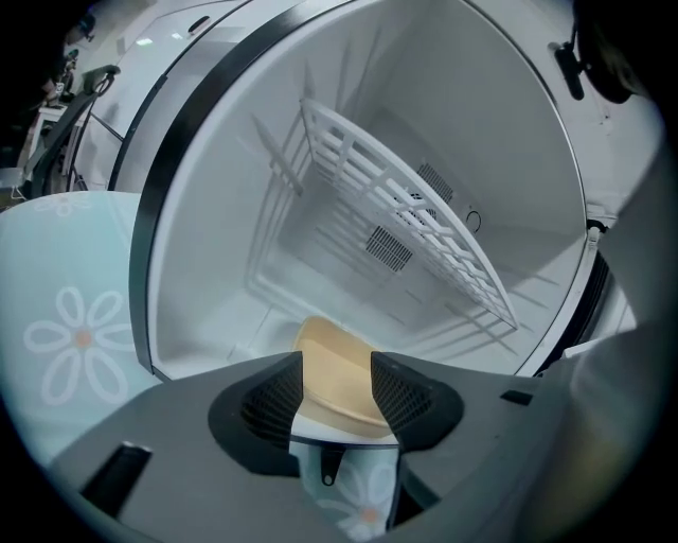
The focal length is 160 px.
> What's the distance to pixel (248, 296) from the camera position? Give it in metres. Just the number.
0.215
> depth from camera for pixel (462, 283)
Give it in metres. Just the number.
0.209
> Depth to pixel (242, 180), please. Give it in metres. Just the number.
0.082
